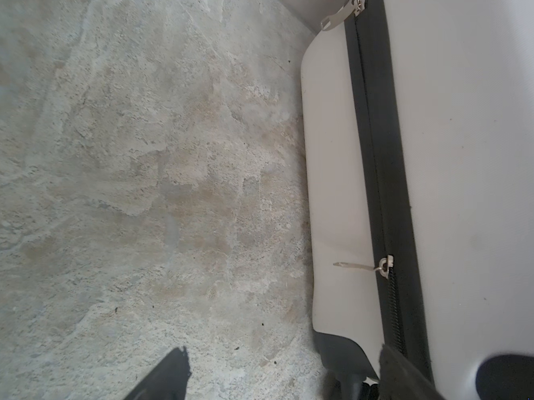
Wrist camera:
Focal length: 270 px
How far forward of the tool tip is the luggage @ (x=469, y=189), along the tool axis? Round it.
8 centimetres
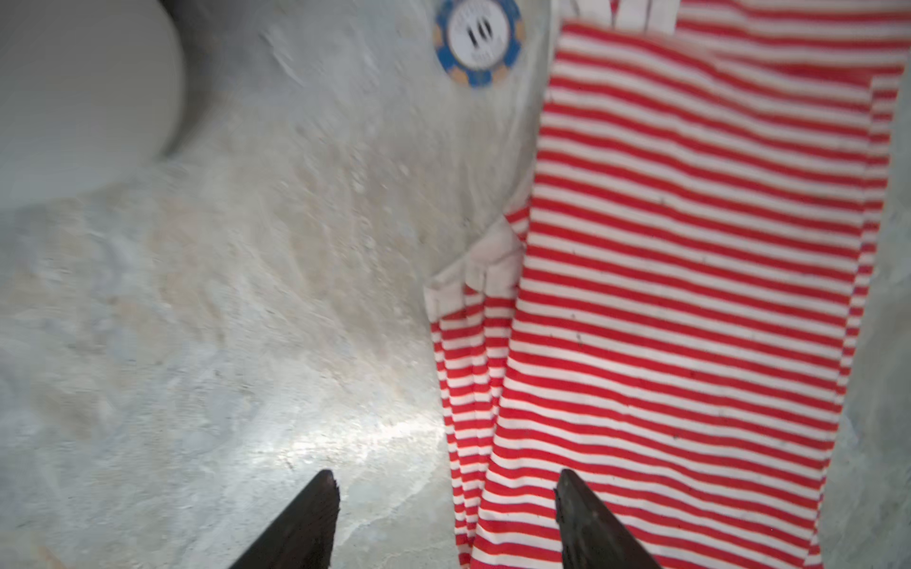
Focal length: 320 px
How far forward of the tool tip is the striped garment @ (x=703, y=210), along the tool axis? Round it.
9 centimetres
